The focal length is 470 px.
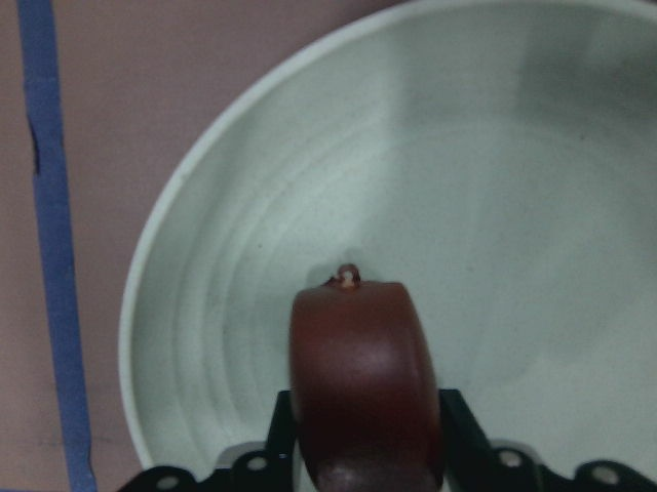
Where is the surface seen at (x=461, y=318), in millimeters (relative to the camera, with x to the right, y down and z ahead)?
(40, 23, 148)

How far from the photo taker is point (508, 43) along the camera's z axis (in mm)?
114

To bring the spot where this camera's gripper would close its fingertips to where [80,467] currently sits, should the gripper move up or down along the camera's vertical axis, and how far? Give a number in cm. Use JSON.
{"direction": "down", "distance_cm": 2.2}

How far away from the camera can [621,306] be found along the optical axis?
0.146 metres

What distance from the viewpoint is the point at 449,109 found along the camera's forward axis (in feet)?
0.419

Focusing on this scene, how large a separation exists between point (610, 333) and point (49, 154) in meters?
0.178

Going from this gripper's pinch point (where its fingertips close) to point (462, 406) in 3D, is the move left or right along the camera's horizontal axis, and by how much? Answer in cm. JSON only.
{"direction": "right", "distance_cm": 2.7}

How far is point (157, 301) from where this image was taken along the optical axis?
13.1 centimetres

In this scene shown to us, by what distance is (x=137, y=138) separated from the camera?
0.449ft

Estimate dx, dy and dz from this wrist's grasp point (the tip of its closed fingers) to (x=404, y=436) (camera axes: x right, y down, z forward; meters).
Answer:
(0.006, -0.012, -0.045)

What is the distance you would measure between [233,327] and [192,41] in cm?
8.4

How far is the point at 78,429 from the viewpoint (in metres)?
0.166

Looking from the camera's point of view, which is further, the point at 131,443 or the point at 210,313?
the point at 131,443

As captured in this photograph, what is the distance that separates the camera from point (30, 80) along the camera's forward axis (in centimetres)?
13.3

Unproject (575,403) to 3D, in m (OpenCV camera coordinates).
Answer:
(0.079, 0.052, 0.155)

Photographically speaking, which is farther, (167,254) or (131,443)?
(131,443)

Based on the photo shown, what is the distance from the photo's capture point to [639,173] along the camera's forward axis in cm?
13.3

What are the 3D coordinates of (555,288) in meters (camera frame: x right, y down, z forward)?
(0.068, 0.013, 0.145)

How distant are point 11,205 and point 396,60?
121 mm

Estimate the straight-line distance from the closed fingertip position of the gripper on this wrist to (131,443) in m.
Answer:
0.084

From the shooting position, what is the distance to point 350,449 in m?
0.116

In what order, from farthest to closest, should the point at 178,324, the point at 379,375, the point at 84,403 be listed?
1. the point at 84,403
2. the point at 178,324
3. the point at 379,375

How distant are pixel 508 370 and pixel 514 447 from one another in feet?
0.129

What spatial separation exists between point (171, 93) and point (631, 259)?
0.142 metres

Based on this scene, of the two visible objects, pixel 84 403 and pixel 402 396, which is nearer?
pixel 402 396

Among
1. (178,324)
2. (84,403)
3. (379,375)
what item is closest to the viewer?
(379,375)
